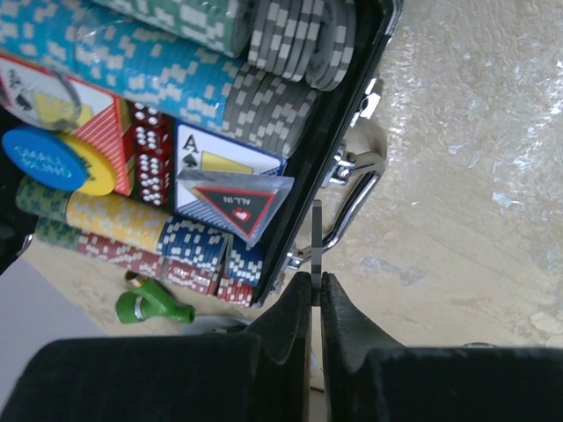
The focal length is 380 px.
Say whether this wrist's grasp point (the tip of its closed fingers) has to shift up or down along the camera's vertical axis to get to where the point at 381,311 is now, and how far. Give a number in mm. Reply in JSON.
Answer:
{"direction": "down", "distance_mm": 73}

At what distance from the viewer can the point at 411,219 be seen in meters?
0.26

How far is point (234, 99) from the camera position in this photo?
17.3 centimetres

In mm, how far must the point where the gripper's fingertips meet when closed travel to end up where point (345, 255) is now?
176

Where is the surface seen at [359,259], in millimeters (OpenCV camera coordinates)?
(66, 41, 317)

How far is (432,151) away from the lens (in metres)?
0.22

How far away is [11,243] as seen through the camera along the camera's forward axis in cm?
34.3

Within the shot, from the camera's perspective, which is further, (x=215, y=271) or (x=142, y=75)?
(x=215, y=271)

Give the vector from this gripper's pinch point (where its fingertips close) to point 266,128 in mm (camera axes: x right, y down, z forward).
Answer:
(-21, -66, 30)

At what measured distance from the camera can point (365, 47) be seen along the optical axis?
14.4cm

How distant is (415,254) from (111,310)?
0.45 metres

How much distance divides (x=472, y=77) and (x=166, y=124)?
0.543 feet

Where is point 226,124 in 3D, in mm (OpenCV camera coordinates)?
(-25, -40, 181)

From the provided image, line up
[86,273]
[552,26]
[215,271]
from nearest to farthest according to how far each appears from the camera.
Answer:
[552,26] → [215,271] → [86,273]

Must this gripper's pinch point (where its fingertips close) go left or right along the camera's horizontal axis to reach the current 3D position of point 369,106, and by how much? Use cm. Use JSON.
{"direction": "right", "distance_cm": 2.6}

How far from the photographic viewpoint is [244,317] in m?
0.47

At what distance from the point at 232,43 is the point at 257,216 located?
0.12 metres

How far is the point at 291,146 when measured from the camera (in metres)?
0.18

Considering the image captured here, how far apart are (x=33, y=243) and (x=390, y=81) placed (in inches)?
17.24

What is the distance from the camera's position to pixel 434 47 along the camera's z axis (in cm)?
17.2

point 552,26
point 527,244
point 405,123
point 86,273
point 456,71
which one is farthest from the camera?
point 86,273

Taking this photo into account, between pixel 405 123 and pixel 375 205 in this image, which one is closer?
pixel 405 123

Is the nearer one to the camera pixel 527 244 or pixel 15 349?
pixel 527 244

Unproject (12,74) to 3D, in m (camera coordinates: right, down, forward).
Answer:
(-0.142, -0.073, 0.218)

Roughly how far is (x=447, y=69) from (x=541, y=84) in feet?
0.15

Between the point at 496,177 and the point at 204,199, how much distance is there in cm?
17.9

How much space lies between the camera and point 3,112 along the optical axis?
241mm
